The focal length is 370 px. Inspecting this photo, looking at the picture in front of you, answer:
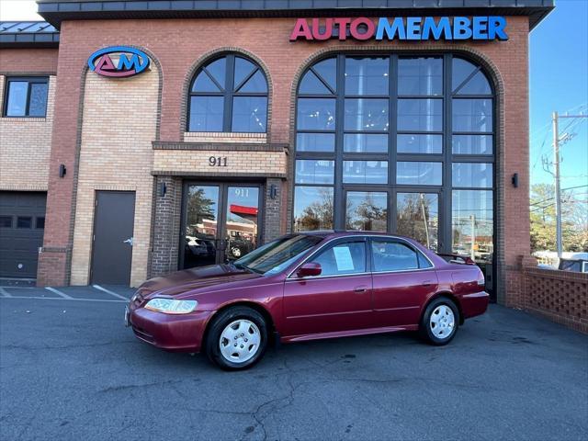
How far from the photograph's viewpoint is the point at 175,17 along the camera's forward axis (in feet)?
31.7

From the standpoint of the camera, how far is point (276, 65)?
371 inches

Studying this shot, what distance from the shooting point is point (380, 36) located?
9.00 m

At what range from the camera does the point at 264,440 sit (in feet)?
9.08

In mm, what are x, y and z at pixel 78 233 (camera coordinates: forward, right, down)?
(9414, -5411, 335)

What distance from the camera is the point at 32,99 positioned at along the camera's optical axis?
11023mm

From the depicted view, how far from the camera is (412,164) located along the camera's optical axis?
9.29 metres

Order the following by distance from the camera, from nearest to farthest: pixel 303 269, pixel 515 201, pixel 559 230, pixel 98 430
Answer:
pixel 98 430 → pixel 303 269 → pixel 515 201 → pixel 559 230

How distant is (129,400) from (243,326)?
1253mm

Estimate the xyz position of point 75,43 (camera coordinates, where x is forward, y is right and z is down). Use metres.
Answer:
(9.81, -5.71, -4.63)

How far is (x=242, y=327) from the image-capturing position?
4.04 metres

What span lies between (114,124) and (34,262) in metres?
4.88

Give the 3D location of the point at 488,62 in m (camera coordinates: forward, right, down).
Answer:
(9.06, 4.70, -3.83)

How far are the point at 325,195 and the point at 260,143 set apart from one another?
6.70ft

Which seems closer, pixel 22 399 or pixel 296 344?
pixel 22 399

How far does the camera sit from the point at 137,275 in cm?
927

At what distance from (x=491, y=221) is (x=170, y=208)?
780 cm

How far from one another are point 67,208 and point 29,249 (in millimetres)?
2731

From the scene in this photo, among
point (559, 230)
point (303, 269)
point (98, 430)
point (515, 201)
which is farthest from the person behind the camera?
point (559, 230)

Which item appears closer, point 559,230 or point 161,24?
point 161,24

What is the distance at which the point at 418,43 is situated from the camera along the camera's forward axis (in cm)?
921

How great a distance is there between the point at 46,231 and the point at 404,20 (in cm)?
1029

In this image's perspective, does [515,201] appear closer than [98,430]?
No
